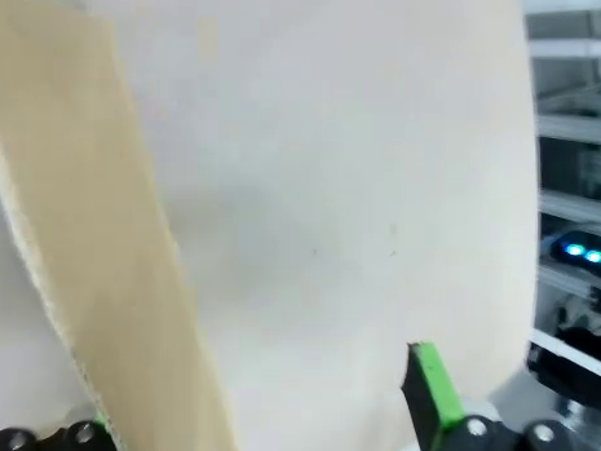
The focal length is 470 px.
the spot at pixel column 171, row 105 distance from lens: 11.3 inches
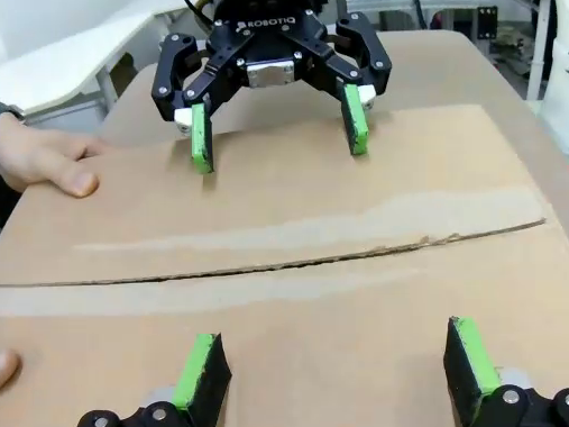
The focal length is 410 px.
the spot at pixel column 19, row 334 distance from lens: 6.6 inches
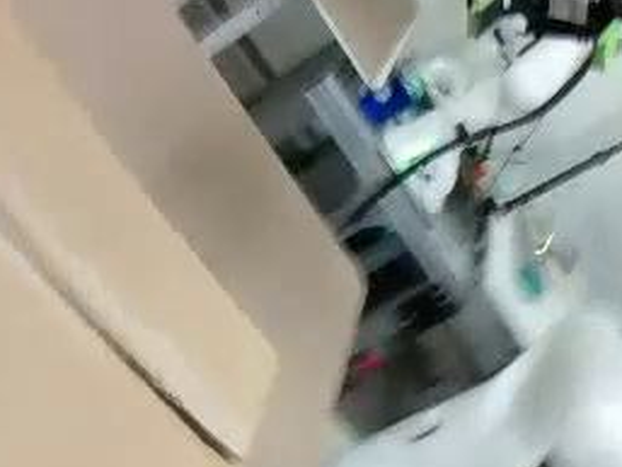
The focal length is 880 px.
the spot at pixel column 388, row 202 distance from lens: 74.9 inches
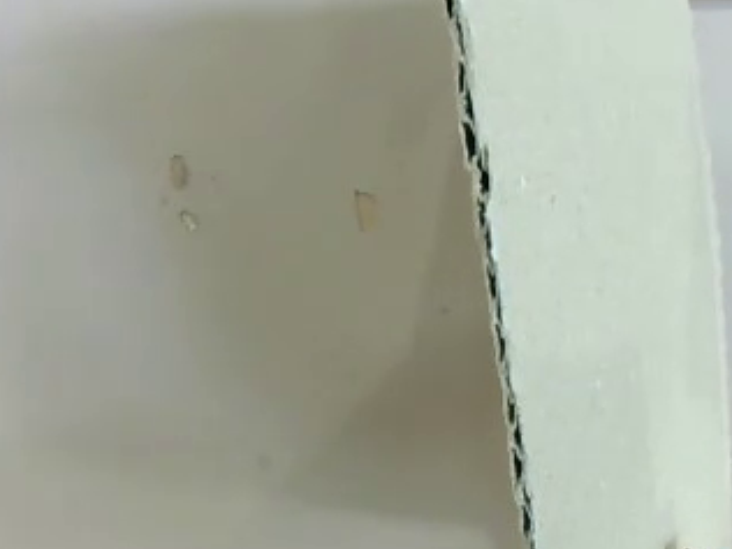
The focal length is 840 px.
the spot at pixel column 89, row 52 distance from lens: 8.9 inches
